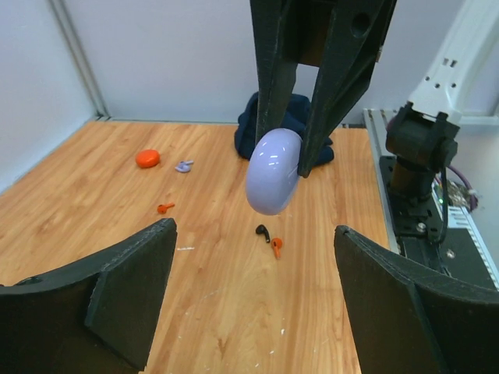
The black earbud at 263,231 sits 319 mm from the gripper's fingertips.
For the fingers to line up with the orange earbud at 277,246, the hand should shift 31 mm right.
Measured left/right from the fingertips, the case sits 10 mm right.
